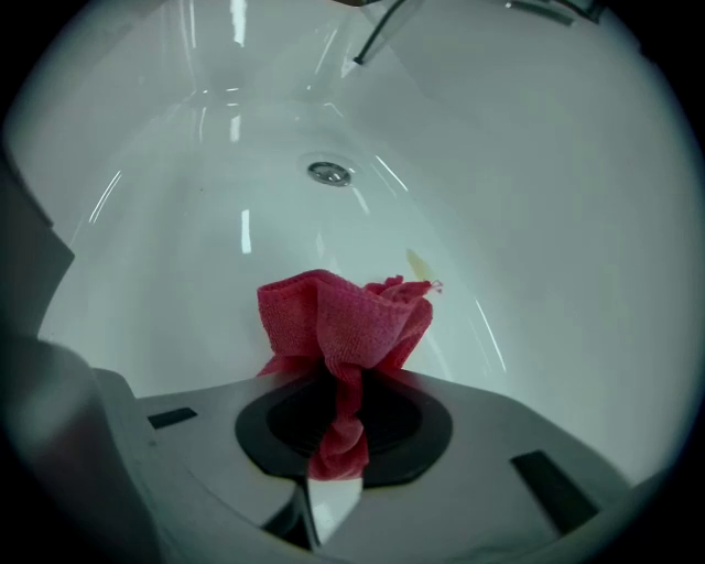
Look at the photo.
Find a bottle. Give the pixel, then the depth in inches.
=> I don't see any bottle in this image.
What depth would a depth sensor at the camera report for the red cloth? Report lengths in inches. Tell me briefly.
=> The depth is 3.3 inches.
